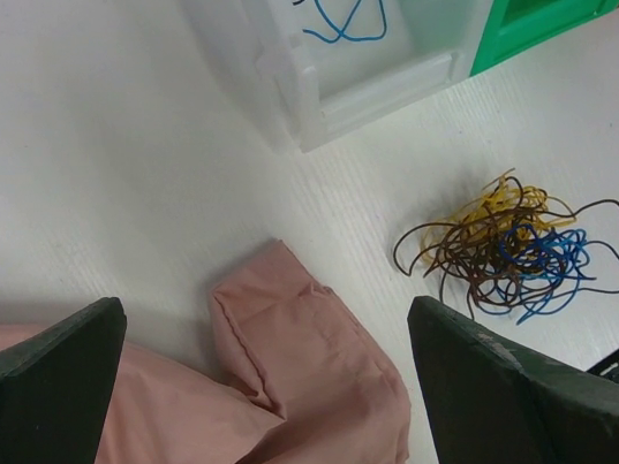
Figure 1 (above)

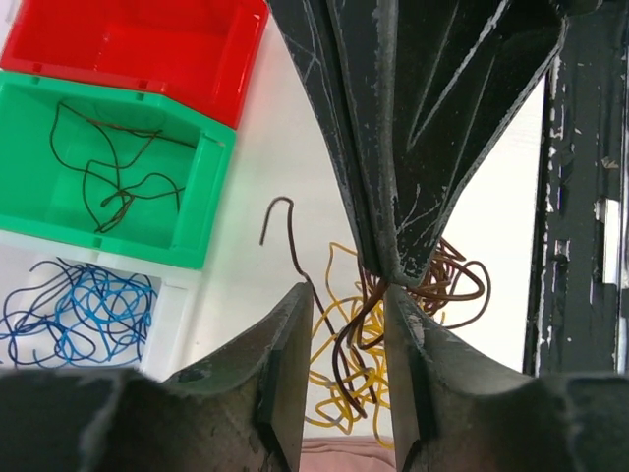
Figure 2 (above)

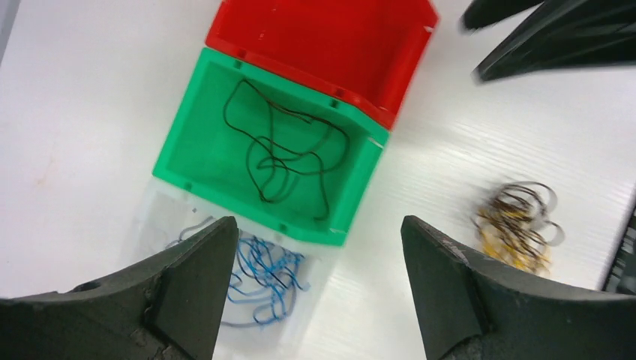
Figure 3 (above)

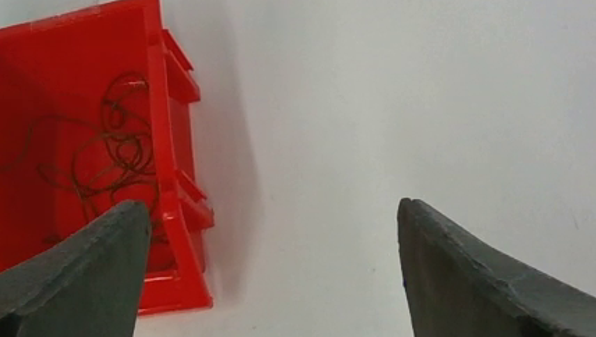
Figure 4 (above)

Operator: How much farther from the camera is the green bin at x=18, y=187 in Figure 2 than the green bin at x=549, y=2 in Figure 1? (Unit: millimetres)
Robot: 49 mm
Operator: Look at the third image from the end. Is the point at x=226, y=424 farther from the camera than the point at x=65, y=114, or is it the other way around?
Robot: The point at x=65, y=114
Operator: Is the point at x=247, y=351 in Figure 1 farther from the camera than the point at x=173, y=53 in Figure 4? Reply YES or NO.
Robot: NO
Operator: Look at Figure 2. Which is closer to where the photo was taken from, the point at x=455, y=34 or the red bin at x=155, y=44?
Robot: The point at x=455, y=34
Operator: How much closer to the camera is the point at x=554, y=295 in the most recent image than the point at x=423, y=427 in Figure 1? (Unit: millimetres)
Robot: 297 mm
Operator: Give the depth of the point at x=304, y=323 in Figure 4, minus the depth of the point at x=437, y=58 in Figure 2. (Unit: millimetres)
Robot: 256 mm
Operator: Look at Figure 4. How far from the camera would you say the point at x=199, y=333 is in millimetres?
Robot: Around 358 mm
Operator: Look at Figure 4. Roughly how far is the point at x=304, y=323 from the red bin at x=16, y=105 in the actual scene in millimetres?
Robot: Around 221 mm
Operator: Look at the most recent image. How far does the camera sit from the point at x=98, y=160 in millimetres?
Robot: Around 401 mm
